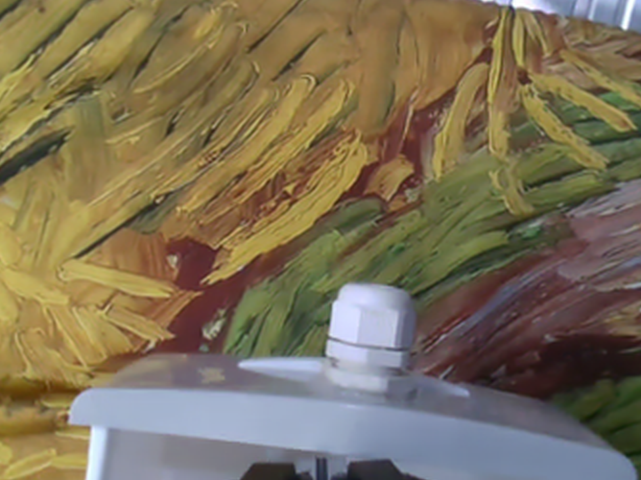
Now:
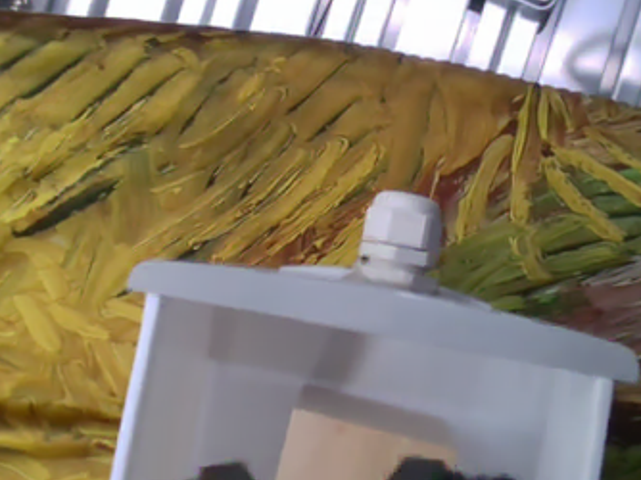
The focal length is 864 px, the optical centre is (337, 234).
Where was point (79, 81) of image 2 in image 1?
[19, 26]
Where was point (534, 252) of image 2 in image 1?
[516, 185]
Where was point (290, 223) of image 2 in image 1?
[258, 169]
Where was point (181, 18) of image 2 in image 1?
out of view
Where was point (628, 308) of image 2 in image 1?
[614, 237]
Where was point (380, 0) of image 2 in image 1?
out of view
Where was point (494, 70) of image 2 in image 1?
out of view
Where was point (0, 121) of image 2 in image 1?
out of view
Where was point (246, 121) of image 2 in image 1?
[205, 62]
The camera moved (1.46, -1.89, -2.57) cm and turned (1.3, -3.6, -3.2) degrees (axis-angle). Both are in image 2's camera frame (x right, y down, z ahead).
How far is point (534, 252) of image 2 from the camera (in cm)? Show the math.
Match in image 1: (516, 185)
Lens distortion: small
With the camera's turn undone = (516, 185) rotated by (-1.3, 3.6, 3.2) degrees = (575, 216)
Parallax in x = 575 − 534 = 41 px
Pixels from centre = 575 − 337 = 238 px
Depth = (focal length × move right − pixels from centre × move ahead) / parallax = (864 × 1.46 − 238 × (-2.57)) / 41 = (1261.44 − (-611.66)) / 41 = 1873.1 / 41 = 45.7 cm
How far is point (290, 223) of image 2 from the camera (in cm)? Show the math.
Match in image 1: (258, 169)
Lens distortion: small
With the camera's turn undone = (258, 169) rotated by (-1.3, 3.6, 3.2) degrees = (316, 186)
Parallax in y = 186 − 223 = -37 px
Pixels from centre = 186 − 234 = -48 px
Depth = (focal length × move down − pixels from centre × move ahead) / parallax = (864 × (-1.89) − (-48) × (-2.57)) / (-37) = (-1632.96 − 123.36) / (-37) = -1756.32 / (-37) = 47.5 cm
